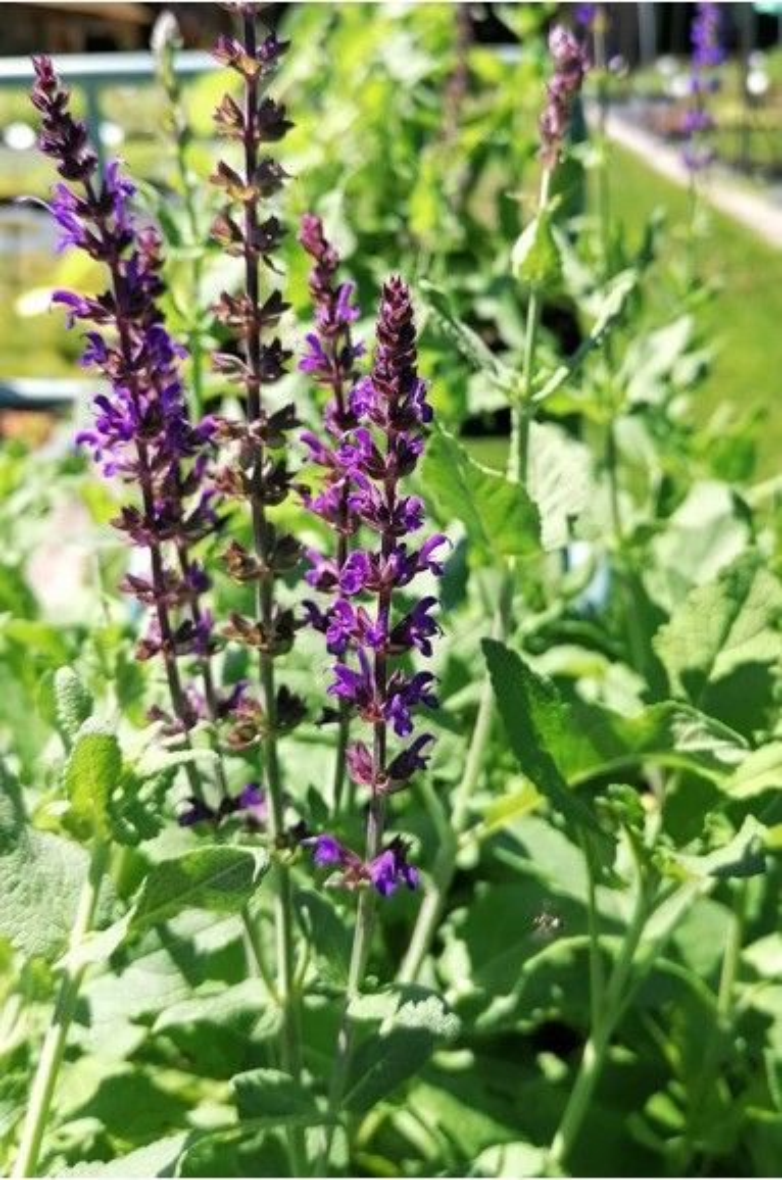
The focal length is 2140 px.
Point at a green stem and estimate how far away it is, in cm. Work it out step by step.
Pixel: (497, 629)
Edges: (411, 978), (546, 170)
Apparent span = sqrt((546 - 411)**2 + (978 - 170)**2) = 819 px
Real span ~ 23.7 cm
Distance = focal length * real span / apparent span = 2140 * 23.7 / 819 = 61.9 cm
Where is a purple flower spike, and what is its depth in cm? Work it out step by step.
Pixel: (378, 580)
Edges: (378, 893), (391, 280)
Apparent span = sqrt((391 - 378)**2 + (893 - 280)**2) = 613 px
Real span ~ 14.3 cm
Distance = focal length * real span / apparent span = 2140 * 14.3 / 613 = 49.9 cm
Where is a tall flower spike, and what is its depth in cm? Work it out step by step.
Pixel: (256, 372)
Edges: (243, 5), (274, 831)
Apparent span = sqrt((274 - 243)**2 + (831 - 5)**2) = 827 px
Real span ~ 20.4 cm
Distance = focal length * real span / apparent span = 2140 * 20.4 / 827 = 52.8 cm
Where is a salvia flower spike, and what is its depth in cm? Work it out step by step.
Pixel: (137, 395)
Edges: (45, 58), (192, 780)
Apparent span = sqrt((192 - 45)**2 + (780 - 58)**2) = 737 px
Real span ~ 18.4 cm
Distance = focal length * real span / apparent span = 2140 * 18.4 / 737 = 53.4 cm
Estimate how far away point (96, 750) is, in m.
0.496
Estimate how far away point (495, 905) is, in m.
0.662
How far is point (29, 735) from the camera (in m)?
0.720
